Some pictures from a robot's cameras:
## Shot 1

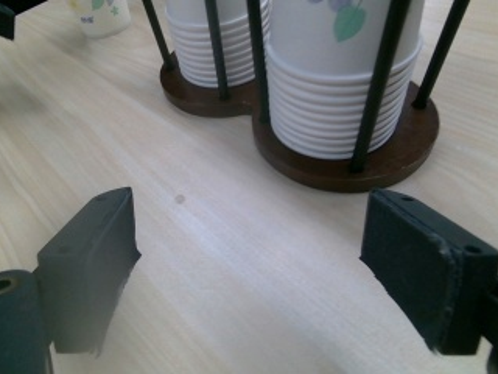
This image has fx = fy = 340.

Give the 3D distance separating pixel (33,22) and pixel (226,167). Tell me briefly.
A straight line from pixel (33,22) to pixel (226,167) would be 35.9 centimeters long.
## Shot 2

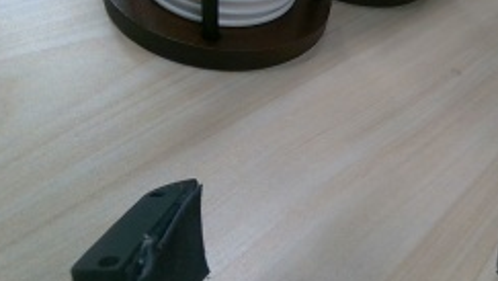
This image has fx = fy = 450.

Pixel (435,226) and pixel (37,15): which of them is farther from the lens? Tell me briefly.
Looking at pixel (435,226) and pixel (37,15), the one further back is pixel (37,15).
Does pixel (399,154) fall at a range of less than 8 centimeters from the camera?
no
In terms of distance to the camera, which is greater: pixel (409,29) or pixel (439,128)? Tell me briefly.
Between pixel (409,29) and pixel (439,128), the object deeper in the scene is pixel (409,29).
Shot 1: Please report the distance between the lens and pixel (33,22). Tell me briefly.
The z-distance from the camera to pixel (33,22) is 38.6 centimeters.
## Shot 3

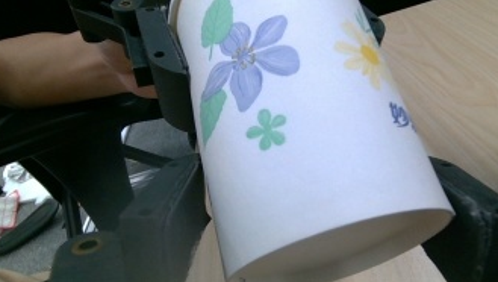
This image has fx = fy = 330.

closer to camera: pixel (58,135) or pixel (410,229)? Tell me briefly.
Of pixel (58,135) and pixel (410,229), the camera is closer to pixel (410,229).
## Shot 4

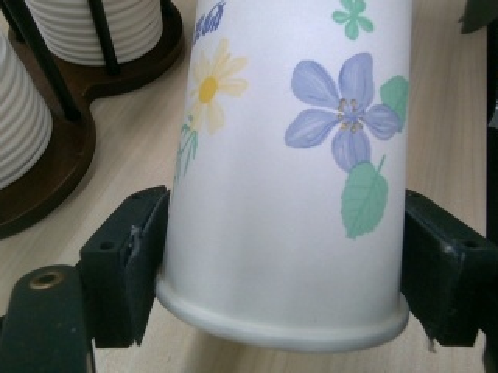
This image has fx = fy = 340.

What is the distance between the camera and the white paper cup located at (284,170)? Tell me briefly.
Looking through the camera, the white paper cup located at (284,170) is about 5.5 centimeters away.
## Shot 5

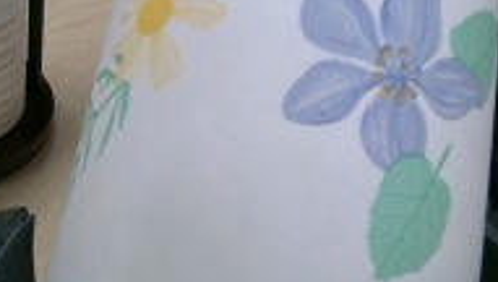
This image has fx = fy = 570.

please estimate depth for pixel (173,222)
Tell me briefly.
Looking through the camera, pixel (173,222) is about 6.4 centimeters away.
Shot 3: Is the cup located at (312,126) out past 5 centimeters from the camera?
yes
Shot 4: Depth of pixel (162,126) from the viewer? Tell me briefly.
Pixel (162,126) appears at a camera distance of 19.1 centimeters.
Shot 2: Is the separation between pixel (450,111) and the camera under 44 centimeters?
yes
